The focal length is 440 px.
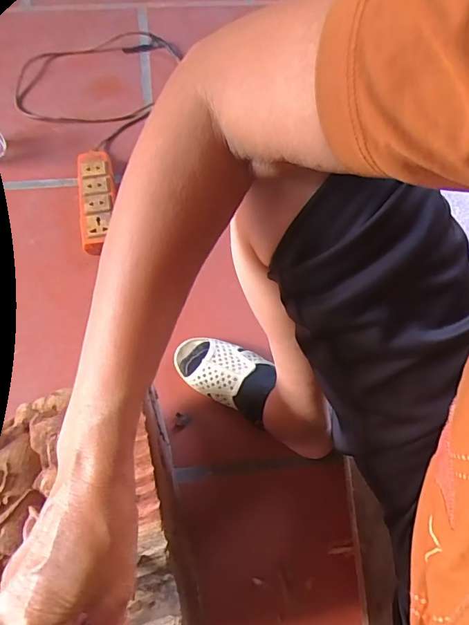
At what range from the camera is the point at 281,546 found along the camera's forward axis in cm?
54.8

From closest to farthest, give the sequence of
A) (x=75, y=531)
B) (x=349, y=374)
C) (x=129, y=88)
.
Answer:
(x=75, y=531), (x=349, y=374), (x=129, y=88)

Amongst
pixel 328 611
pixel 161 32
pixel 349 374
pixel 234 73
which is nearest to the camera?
pixel 234 73

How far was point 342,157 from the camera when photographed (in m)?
0.193

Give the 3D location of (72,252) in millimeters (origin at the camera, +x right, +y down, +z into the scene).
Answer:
(-269, -101, 724)

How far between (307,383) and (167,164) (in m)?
0.303

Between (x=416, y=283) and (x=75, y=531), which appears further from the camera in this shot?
(x=416, y=283)

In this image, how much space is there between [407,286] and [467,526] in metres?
0.143

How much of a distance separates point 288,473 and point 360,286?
0.376 metres

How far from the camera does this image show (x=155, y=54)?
951 mm

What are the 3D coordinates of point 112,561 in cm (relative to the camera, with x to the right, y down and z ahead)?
(-6.6, 13.5, 23.6)

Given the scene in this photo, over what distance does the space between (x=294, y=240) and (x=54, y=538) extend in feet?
0.719

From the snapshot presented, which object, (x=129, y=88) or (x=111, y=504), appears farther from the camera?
(x=129, y=88)

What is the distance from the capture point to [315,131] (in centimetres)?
19.2

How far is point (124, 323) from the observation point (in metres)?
0.234

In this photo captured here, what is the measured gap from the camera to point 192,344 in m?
0.635

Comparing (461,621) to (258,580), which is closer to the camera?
(461,621)

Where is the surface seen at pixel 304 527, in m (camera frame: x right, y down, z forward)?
(0.090, 0.275, 0.556)

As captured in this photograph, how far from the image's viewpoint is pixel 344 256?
27.1 centimetres

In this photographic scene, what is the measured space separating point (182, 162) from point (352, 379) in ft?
0.686

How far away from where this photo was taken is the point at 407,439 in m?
0.344

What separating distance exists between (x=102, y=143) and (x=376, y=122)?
2.587 ft

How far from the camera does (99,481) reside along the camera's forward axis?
234 mm
